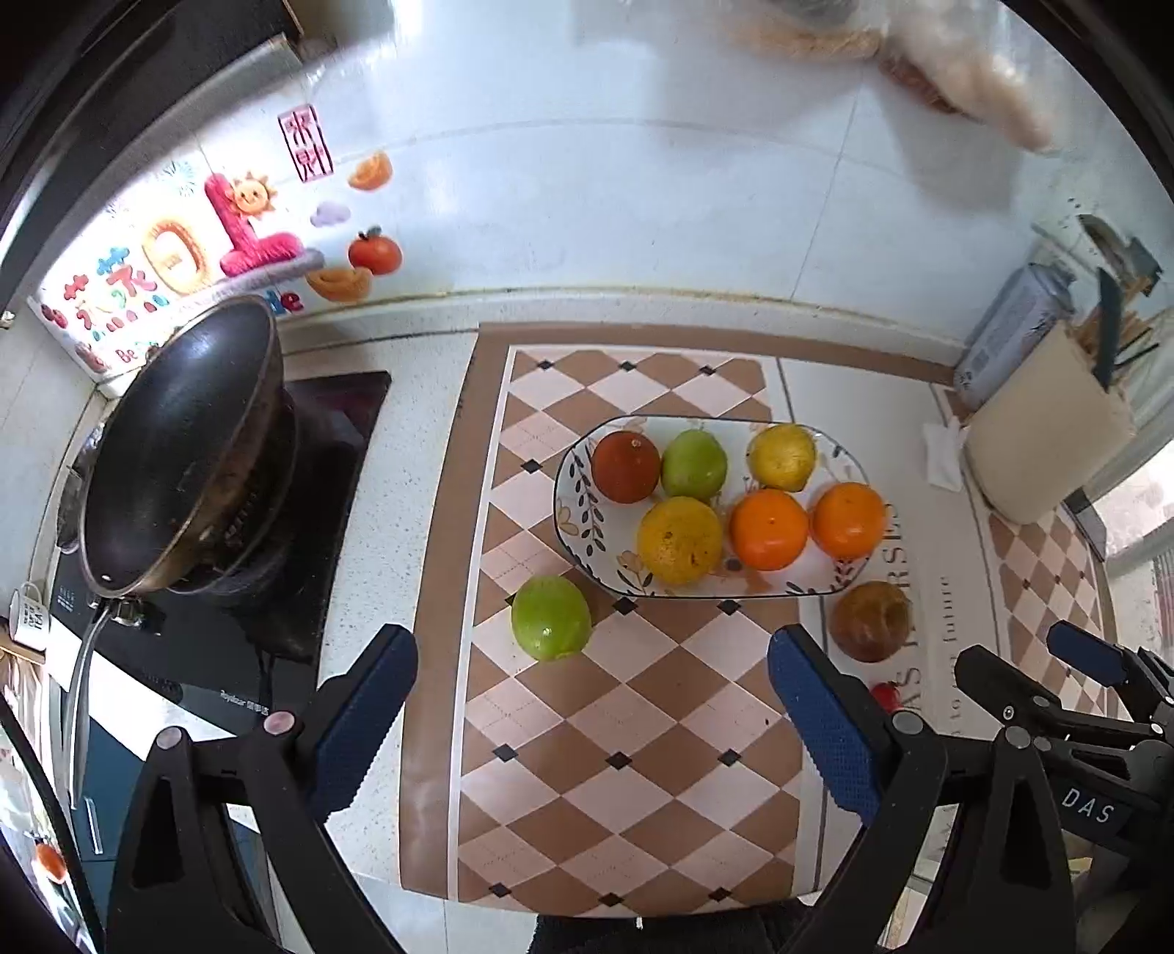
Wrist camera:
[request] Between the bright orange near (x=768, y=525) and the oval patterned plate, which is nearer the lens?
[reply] bright orange
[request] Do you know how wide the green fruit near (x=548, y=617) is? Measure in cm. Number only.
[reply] 5
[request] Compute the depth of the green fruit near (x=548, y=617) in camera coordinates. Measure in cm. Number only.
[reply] 29
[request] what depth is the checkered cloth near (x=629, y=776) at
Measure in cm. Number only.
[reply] 28
